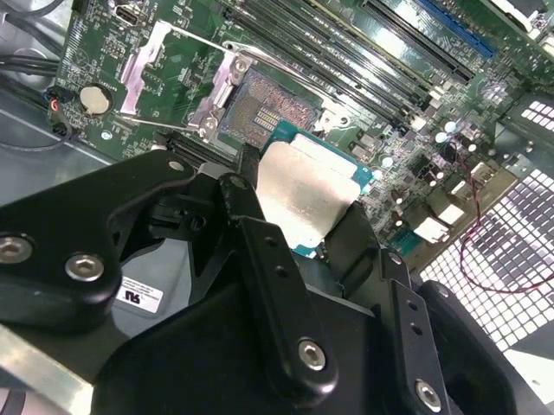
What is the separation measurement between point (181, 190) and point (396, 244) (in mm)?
248

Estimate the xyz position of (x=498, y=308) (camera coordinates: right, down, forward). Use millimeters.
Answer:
(135, 62, 205)

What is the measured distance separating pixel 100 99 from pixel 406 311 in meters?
0.242

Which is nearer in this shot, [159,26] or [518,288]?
[159,26]

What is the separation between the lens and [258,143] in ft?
0.850

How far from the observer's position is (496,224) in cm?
23.3

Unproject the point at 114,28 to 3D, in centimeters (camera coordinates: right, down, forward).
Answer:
(-10.6, -11.7, 22.2)

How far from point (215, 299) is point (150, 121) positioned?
8.28 inches

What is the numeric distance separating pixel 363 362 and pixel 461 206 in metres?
0.224

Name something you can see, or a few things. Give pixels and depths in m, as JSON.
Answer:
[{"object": "plate", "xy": [138, 73], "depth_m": 0.188}]

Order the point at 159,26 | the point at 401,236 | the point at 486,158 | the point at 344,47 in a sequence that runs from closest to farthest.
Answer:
the point at 159,26
the point at 344,47
the point at 486,158
the point at 401,236

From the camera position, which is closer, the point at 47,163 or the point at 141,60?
the point at 141,60

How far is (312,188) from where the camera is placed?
0.140 meters

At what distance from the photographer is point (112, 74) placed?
23.8cm

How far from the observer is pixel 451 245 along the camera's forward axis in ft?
0.857

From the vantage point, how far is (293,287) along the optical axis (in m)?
0.075

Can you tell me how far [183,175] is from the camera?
0.331 ft

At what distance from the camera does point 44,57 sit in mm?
247
